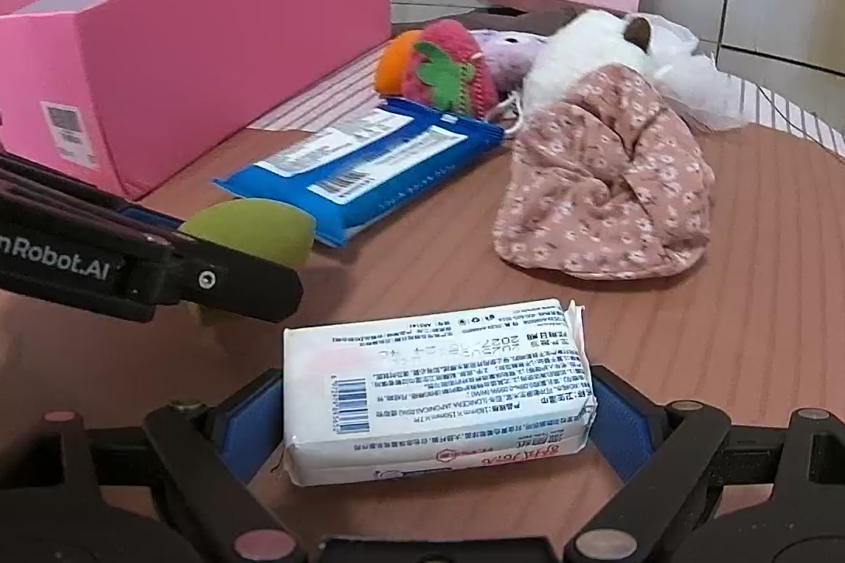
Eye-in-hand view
Seen from the camera, of the white tissue pack and the floral cloth at (x=609, y=191) the further one is the floral cloth.
The white tissue pack is approximately four centimetres in width.
The longest visible dimension of the white tissue pack is seven centimetres.
The estimated distance from the floral cloth at (x=609, y=191) to the purple plush at (x=510, y=55) is fourteen centimetres.
